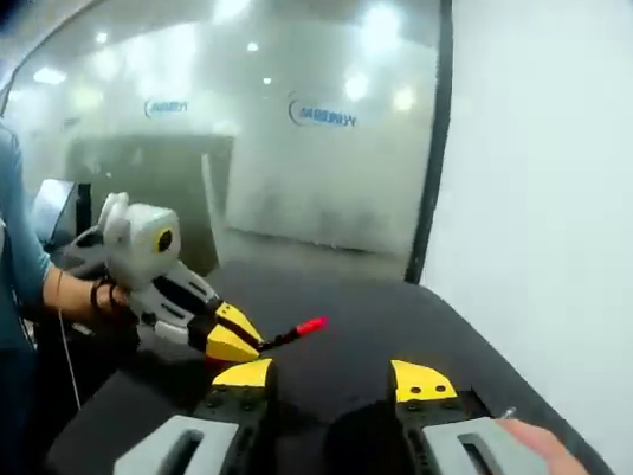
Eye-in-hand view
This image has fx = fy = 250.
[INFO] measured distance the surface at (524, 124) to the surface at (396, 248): 64 centimetres
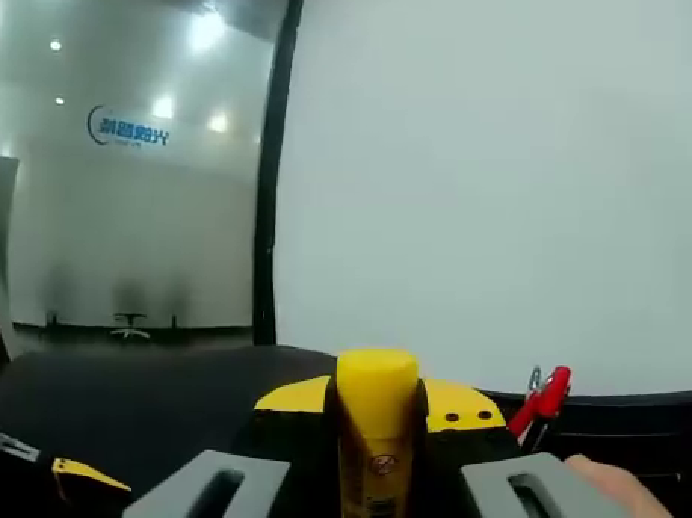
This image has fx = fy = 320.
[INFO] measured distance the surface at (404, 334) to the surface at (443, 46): 56 centimetres
